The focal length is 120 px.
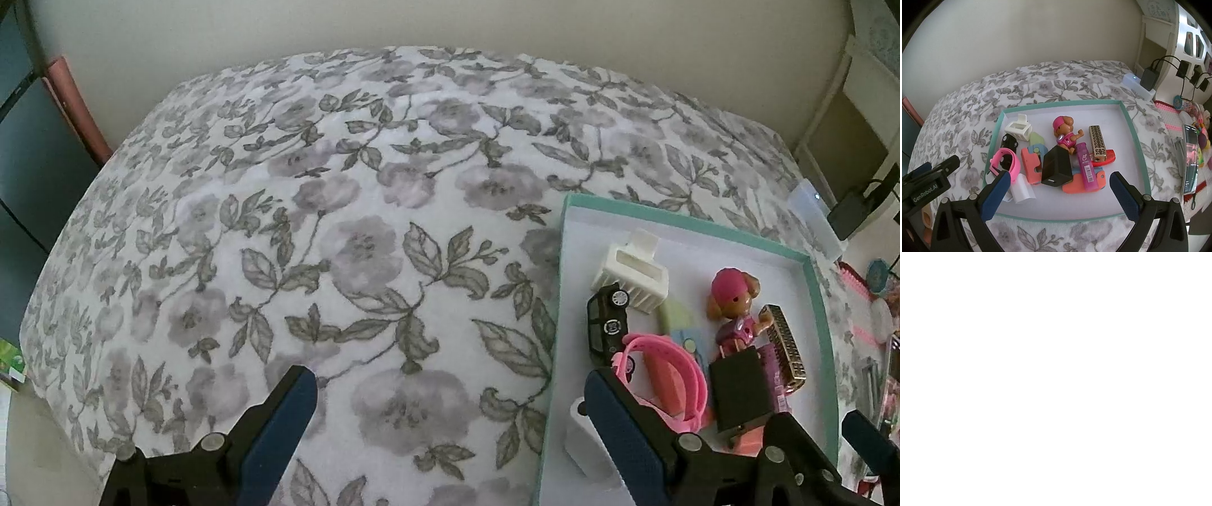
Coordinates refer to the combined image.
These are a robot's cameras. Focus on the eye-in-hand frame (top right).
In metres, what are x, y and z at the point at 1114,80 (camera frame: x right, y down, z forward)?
(0.187, -0.189, 0.340)

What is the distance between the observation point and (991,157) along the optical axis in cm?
21.9

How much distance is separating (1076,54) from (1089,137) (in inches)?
16.78

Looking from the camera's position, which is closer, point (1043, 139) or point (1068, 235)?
point (1068, 235)

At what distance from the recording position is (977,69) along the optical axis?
46.2cm

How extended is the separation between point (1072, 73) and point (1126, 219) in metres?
0.435

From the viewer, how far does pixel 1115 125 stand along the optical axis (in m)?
0.245

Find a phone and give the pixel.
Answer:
(1190, 158)

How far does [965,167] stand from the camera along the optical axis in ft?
0.758

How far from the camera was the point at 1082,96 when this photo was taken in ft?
1.011

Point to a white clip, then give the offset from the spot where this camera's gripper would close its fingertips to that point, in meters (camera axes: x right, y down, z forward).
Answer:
(1019,128), offset (-0.087, -0.053, 0.117)

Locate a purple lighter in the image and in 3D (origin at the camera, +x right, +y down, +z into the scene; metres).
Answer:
(1086, 168), at (0.042, 0.049, 0.174)

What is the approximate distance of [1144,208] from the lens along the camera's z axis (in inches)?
1.97

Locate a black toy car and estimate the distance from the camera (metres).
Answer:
(1008, 142), 0.219 metres

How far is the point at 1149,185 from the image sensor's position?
14.6cm

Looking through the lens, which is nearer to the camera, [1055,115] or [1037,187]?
[1037,187]

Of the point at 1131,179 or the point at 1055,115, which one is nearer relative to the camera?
the point at 1131,179

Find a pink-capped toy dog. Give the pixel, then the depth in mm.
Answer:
(1066,131), 216 mm

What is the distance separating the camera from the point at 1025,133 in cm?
23.0

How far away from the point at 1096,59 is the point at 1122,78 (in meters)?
0.193

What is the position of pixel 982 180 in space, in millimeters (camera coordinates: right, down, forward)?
(-171, 97, 212)

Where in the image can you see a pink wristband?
(1010, 162)

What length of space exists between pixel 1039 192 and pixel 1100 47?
0.585 metres
